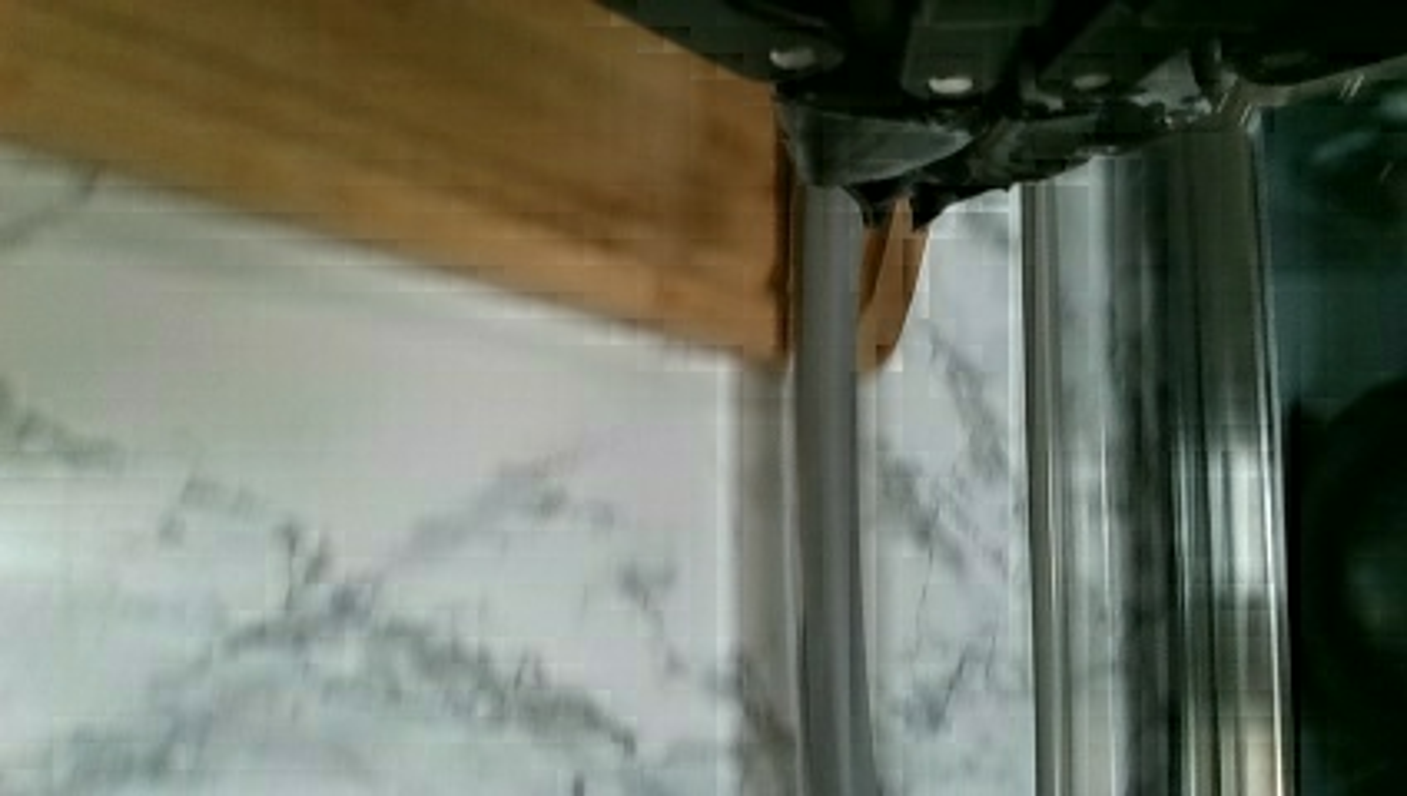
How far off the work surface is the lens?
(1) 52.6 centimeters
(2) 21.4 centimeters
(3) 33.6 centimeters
2

